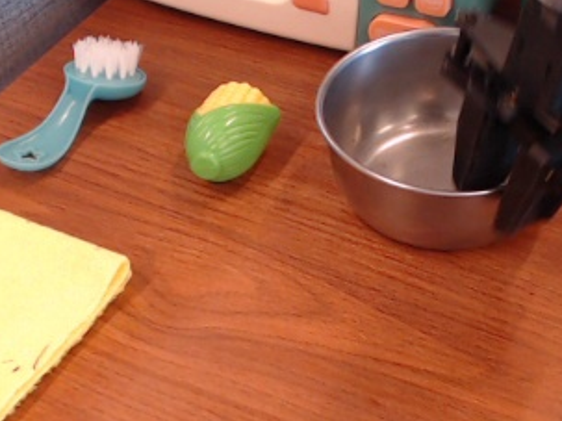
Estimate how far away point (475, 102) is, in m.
0.444
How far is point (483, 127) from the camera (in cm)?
45.0
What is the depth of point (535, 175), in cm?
42.9
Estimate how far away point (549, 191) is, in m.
0.434
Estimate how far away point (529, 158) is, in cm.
42.8
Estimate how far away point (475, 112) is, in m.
0.446
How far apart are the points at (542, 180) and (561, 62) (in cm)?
4.7
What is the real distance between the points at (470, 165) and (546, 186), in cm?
4.5
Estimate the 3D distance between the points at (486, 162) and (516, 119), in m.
0.033
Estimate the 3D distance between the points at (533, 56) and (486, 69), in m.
0.036
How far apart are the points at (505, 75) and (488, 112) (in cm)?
2.0
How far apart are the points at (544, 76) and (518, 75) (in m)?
0.014
